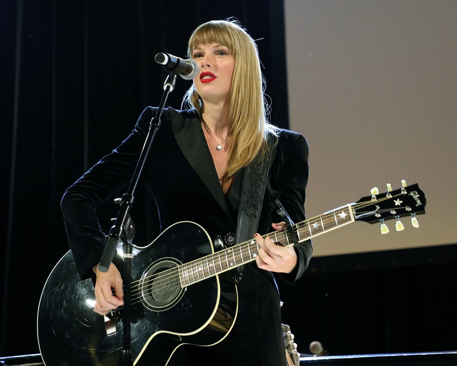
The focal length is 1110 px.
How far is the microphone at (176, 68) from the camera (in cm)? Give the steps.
Edges: (154, 59), (198, 71)
Real size across the view ≈ 12.0 cm
Apparent size = √((198 - 154)² + (71 - 59)²) = 46 px
Depth = focal length × real size / apparent size = 1110 × 12.0 / 46 = 289.6 cm
